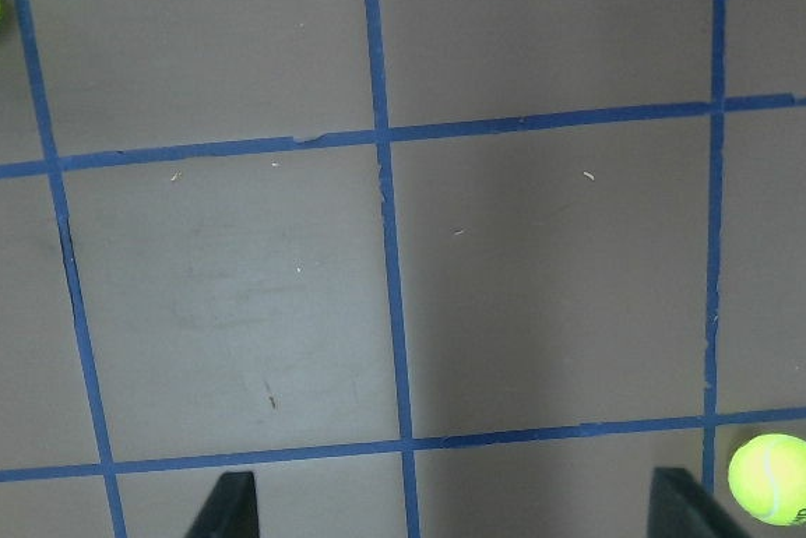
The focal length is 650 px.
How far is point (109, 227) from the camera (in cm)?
48.0
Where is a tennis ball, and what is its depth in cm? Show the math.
Pixel: (780, 478)
Edge pixels: (780, 433), (780, 524)
Size in pixels = 524 - 433 = 91 px
Physical size: about 6.6 cm
Distance from the camera = focal length * physical size / size in pixels = 650 * 6.6 / 91 = 47.1 cm
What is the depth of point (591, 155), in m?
0.472
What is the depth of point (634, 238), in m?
0.485
